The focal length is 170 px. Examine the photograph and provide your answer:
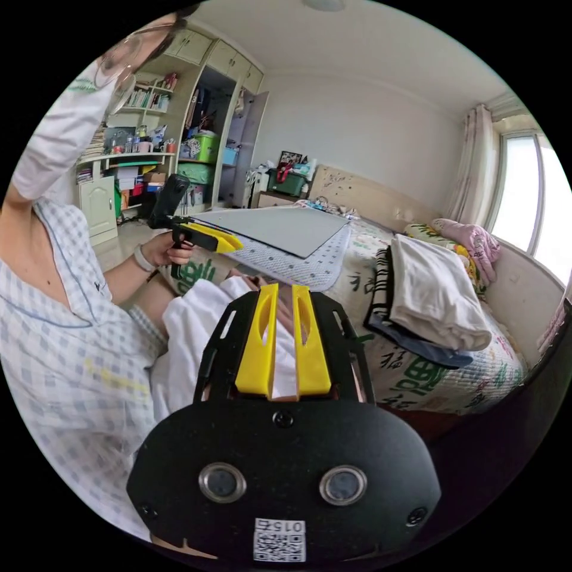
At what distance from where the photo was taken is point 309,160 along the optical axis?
230.1 centimetres

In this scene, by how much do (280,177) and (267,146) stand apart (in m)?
0.88

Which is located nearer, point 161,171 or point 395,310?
point 395,310

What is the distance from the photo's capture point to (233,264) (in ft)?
1.41

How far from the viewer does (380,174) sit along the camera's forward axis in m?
2.09

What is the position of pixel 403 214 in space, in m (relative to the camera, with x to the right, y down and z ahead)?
(1.932, -1.232, 2.213)

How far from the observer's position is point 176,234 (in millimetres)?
250

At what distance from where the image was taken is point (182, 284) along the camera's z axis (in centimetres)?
48.1

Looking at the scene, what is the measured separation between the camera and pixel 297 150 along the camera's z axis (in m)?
2.30

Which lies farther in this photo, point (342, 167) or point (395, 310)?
point (342, 167)

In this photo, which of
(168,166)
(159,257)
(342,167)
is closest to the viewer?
(159,257)

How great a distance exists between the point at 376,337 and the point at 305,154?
10.186 ft

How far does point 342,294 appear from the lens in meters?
0.40

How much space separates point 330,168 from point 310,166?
1.100 feet

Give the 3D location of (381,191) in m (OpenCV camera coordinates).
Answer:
(1.527, -1.581, 2.193)

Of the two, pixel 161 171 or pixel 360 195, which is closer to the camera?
pixel 161 171

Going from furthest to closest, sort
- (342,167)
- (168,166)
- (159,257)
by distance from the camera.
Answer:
(342,167), (168,166), (159,257)

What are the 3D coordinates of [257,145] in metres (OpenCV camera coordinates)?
(-0.526, -2.619, 2.375)

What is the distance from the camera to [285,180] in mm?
2299

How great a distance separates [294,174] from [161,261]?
2.59 metres

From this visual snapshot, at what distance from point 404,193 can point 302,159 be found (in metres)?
1.81

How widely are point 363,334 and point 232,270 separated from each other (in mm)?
354

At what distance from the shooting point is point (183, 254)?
0.29 metres
